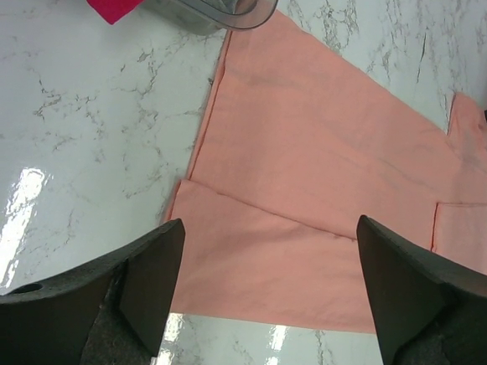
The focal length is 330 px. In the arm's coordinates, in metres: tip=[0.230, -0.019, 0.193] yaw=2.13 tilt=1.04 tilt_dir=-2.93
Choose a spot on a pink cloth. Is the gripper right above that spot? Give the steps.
Pink cloth: pixel (308, 148)
Spot straight below the gripper: (173, 214)
Error right in the picture ≈ 0.157 m
Error up in the picture ≈ 0.075 m
Picture right, in the arm's axes = (cos(yaw), sin(yaw)) = (cos(2.13), sin(2.13)) = (-0.531, 0.848)
Picture up, in the arm's axes = (-sin(yaw), cos(yaw)) = (-0.848, -0.531)
Move = error right · picture right + error up · picture up = 0.157 · (-0.531, 0.848) + 0.075 · (-0.848, -0.531) = (-0.147, 0.093) m
Goal = tip + move = (0.230, -0.019) + (-0.147, 0.093) = (0.083, 0.074) m
Length of the move = √((-0.147)² + 0.093²) = 0.174 m
Lined up (within 0.02 m)? 0.174 ≥ 0.02, so no
